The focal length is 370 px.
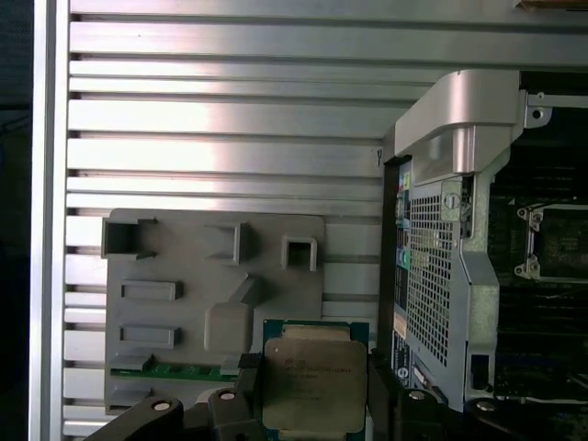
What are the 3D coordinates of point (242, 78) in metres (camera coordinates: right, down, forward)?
(-0.051, -0.148, 0.370)

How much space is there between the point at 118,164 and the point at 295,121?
18.7 centimetres

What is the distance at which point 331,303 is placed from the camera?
373 millimetres

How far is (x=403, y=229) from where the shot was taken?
1.086 ft

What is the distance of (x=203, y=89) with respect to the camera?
371mm

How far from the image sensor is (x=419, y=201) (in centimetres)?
29.1

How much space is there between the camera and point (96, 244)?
0.38 m

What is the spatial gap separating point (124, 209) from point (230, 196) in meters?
0.11

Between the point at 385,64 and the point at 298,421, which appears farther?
the point at 385,64

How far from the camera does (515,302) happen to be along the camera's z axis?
0.35 m

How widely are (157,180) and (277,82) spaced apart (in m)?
0.16

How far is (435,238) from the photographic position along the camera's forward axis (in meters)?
0.26

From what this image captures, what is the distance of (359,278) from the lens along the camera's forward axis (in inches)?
14.64

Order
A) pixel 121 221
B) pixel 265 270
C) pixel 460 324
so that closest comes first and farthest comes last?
pixel 460 324 < pixel 121 221 < pixel 265 270

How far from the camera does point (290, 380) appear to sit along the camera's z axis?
0.15 meters

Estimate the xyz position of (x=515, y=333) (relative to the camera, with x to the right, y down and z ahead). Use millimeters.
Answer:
(214, 105, 345)

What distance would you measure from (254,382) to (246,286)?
0.18 meters

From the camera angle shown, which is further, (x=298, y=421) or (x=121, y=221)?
(x=121, y=221)

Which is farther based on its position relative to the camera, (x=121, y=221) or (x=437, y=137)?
(x=121, y=221)

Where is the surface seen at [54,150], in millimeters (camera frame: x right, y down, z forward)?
(-246, -77, 373)

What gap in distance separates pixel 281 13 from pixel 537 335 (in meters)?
0.41

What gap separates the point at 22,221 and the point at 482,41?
141.4 centimetres

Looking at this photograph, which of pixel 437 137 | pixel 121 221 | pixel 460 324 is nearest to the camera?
pixel 460 324
